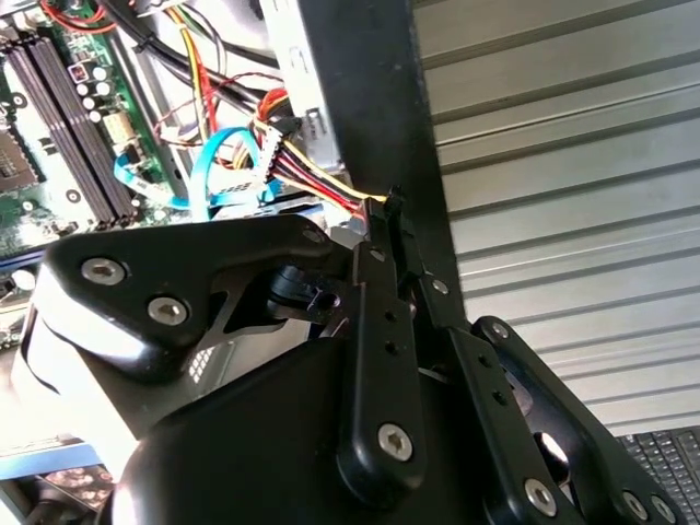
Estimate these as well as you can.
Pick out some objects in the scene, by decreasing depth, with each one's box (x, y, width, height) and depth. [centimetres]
black computer keyboard: [619, 428, 81, 97]; 56.5 cm
green circuit board: [0, 9, 173, 252]; 34.5 cm
blue cable: [114, 155, 141, 56]; 28.3 cm
blue cable: [189, 127, 70, 95]; 18.2 cm

